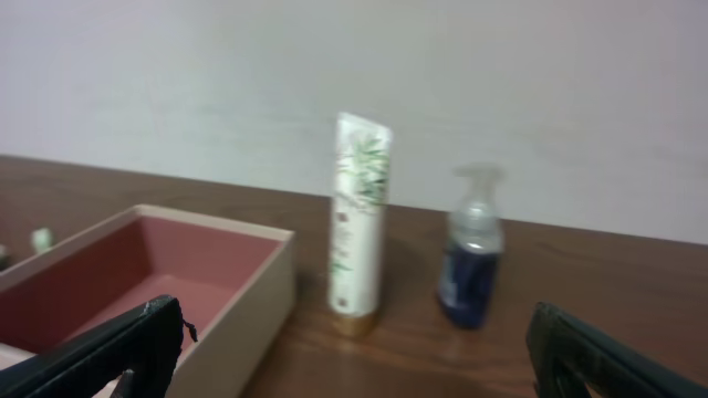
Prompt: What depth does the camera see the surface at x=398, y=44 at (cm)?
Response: Looks like 52.2 centimetres.

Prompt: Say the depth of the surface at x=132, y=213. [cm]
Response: Approximately 38.6 centimetres.

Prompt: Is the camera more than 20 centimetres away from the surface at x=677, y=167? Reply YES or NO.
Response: YES

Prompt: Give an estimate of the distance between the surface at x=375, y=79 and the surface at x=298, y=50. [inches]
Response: About 5.1 inches apart.

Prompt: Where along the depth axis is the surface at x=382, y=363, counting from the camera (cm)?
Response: The camera is 32.7 centimetres from the surface at x=382, y=363.

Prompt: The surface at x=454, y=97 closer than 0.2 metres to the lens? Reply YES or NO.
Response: NO

